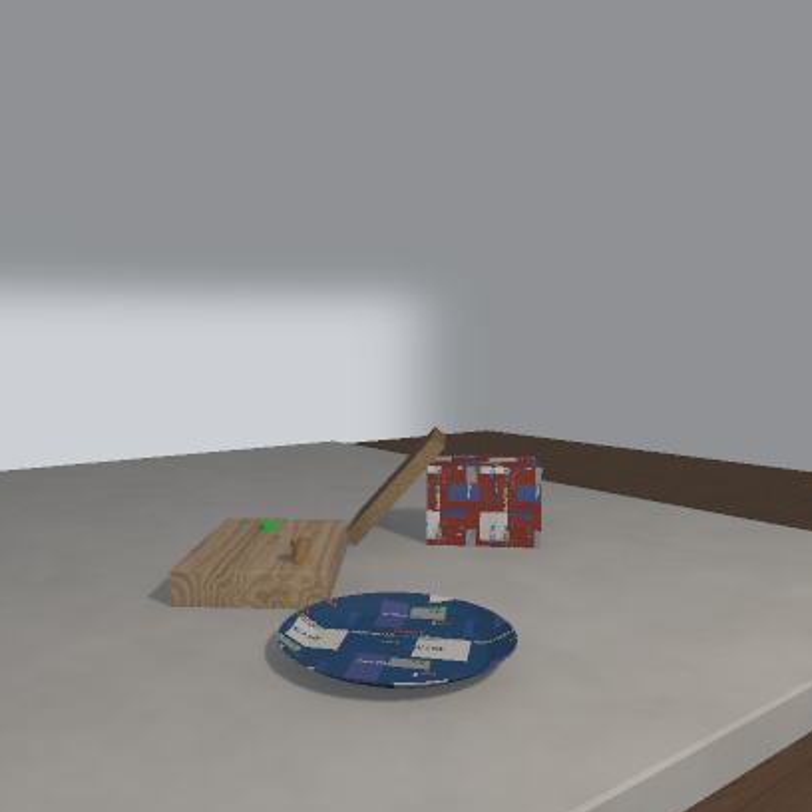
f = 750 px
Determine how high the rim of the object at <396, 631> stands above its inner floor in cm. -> 0.9 cm.
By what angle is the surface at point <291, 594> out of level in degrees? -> 90°.
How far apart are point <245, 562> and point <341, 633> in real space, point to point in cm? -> 10.8 cm.
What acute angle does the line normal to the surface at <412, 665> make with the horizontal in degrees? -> 90°.
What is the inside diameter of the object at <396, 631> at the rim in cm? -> 13.9 cm.
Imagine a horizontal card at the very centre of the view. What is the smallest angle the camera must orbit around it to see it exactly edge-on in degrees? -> 5°.
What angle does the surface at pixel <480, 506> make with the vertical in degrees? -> 0°.
